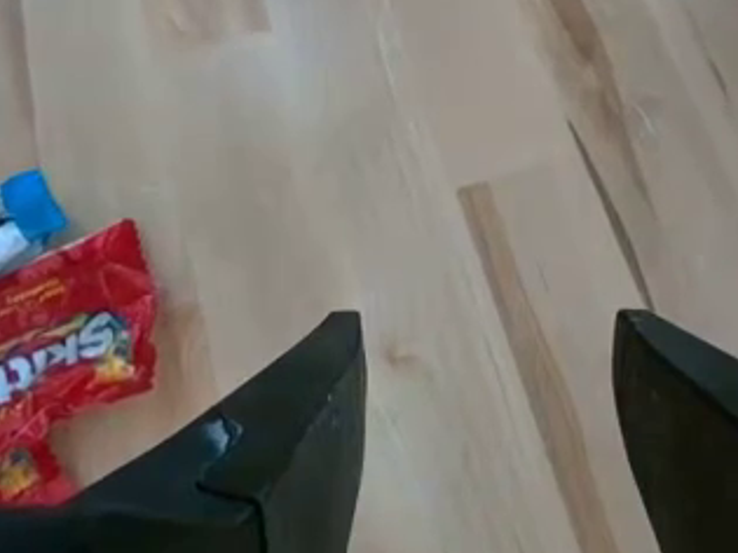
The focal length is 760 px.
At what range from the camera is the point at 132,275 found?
0.235 meters

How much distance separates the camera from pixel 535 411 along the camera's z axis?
0.222m

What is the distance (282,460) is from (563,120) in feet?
0.681

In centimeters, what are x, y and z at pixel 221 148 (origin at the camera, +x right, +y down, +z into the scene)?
(-4.9, -4.3, 25.9)

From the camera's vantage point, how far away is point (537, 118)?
0.251 metres

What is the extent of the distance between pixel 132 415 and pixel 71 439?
0.059 ft

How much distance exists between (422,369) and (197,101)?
12.1 centimetres

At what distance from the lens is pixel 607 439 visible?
8.53 inches

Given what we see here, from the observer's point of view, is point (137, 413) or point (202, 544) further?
point (137, 413)

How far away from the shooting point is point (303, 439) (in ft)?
0.235

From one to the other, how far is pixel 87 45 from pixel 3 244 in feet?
0.274

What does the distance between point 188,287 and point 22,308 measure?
0.047 metres

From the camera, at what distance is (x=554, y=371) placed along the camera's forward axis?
22.4 cm

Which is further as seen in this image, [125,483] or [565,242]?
[565,242]

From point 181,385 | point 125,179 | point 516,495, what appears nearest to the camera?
point 516,495

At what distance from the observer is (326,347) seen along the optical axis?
3.70 inches

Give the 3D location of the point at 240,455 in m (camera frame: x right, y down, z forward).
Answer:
(-0.011, 0.015, 0.068)

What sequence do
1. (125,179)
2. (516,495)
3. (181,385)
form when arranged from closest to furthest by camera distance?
(516,495), (181,385), (125,179)

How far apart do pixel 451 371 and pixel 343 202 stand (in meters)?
0.065

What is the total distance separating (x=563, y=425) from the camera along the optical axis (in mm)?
219

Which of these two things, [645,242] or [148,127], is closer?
[645,242]

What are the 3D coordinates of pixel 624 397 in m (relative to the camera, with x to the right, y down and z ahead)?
(0.034, 0.016, 0.101)

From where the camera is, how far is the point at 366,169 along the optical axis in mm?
251
